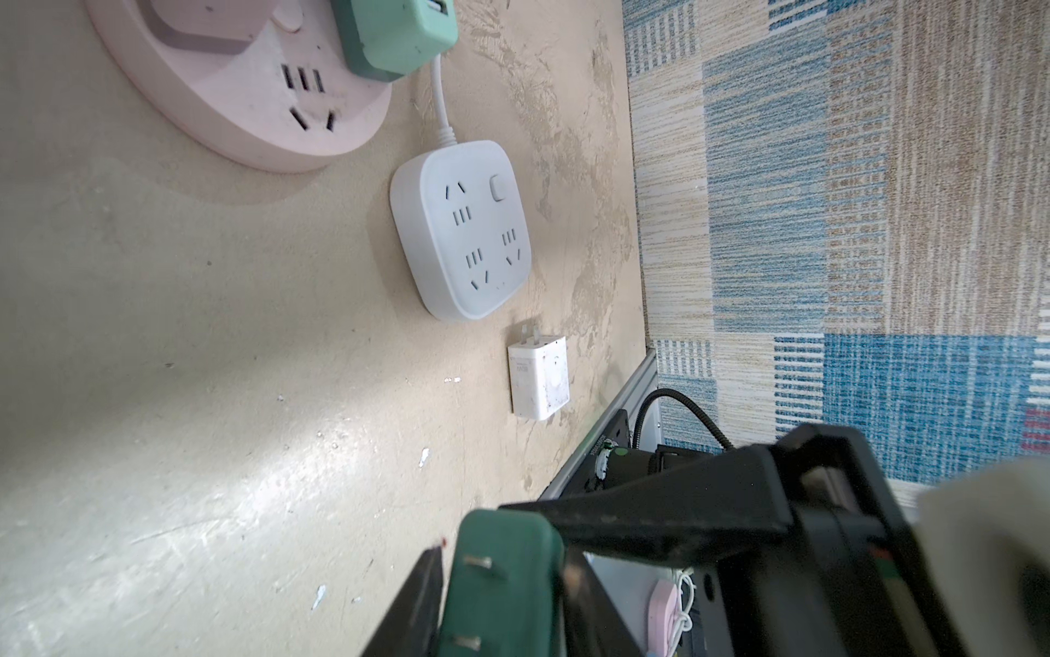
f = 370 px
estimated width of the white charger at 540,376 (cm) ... 5.3
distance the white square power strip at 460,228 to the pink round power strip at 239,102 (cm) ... 11.4
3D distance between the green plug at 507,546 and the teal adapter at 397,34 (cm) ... 17.0
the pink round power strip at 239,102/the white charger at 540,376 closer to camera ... pink round power strip
